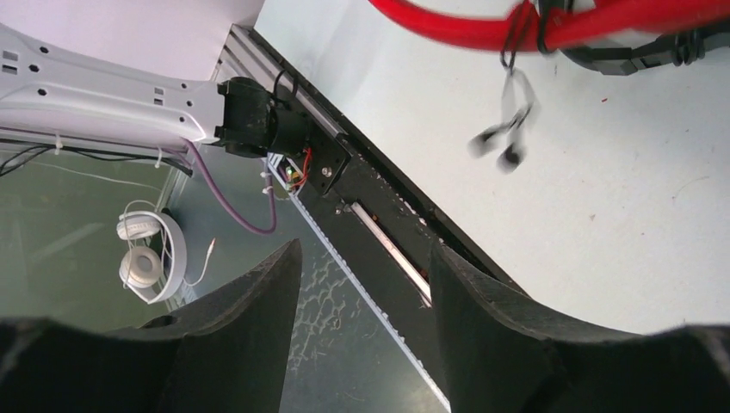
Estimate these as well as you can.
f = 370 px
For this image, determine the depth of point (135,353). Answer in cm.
About 4.4 cm.
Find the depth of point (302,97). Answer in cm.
54.8 cm from the camera.
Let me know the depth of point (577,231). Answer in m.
It's 0.315 m away.
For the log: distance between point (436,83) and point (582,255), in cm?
Roughly 22.7 cm in a straight line.
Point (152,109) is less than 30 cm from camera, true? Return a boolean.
false
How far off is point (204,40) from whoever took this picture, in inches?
Somewhere near 26.9 in.
